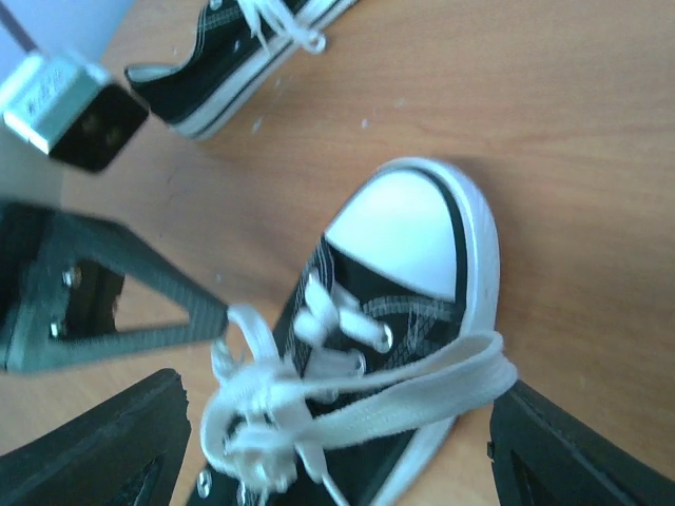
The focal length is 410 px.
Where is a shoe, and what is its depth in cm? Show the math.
Pixel: (383, 348)
Edge pixels: (289, 297), (433, 453)
Size in the image = sqrt((433 - 289)^2 + (453 - 297)^2) = 212 px
Physical size ≈ 8.9 cm
Depth = focal length * physical size / size in the image = 410 * 8.9 / 212 = 17.2 cm
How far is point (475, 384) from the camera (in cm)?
9.6
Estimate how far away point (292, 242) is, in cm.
25.1
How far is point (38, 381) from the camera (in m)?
0.35
